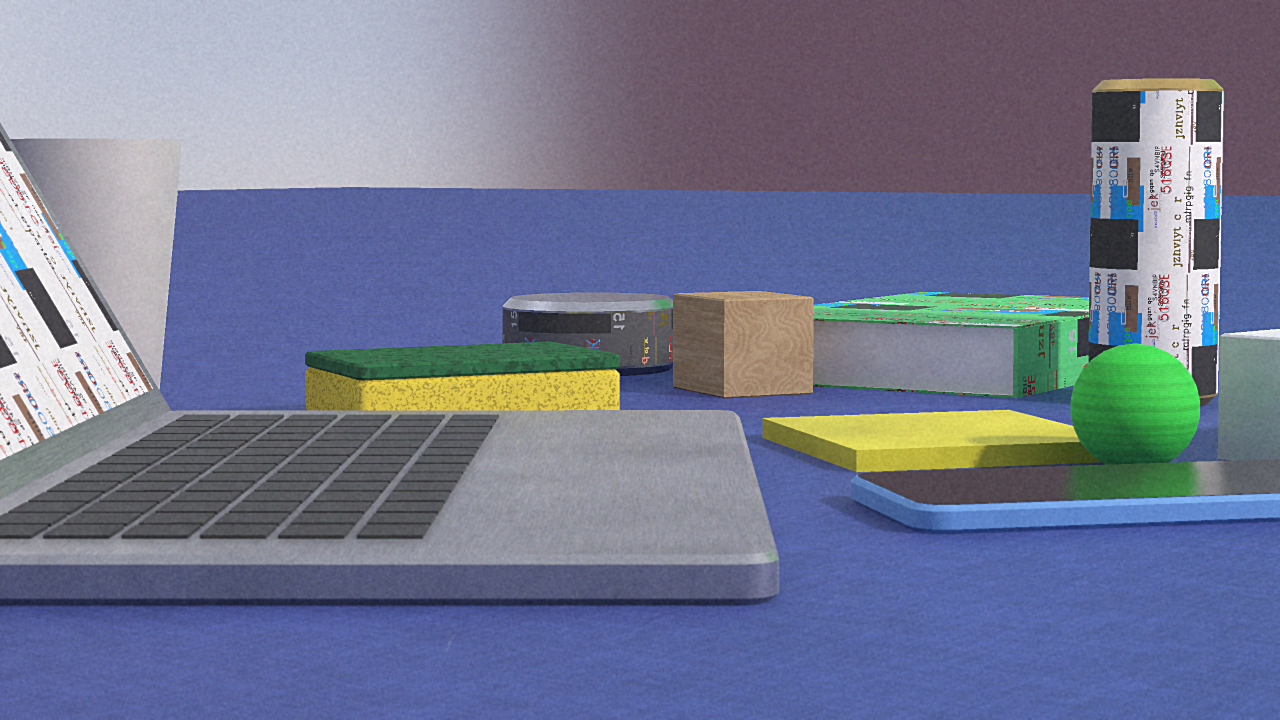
How far is the laptop seen at <335, 481> to the tile seen at <930, 440>? Give it in m. Use a full sentence.
Answer: The real-world distance between the laptop seen at <335, 481> and the tile seen at <930, 440> is approximately 0.229 m.
Please estimate how far the can seen at <1157, 220> lies from the spot at pixel <993, 394>. Give it in m. Use a full sentence.
Answer: Measured in 3D, the distance from the can seen at <1157, 220> to the spot at pixel <993, 394> is 0.108 m.
Work out how far the spot at pixel <1180, 239> is from the camera's viewpoint. Give it in m. Use a full sentence.
Answer: The scene depth at the spot at pixel <1180, 239> is 0.957 m.
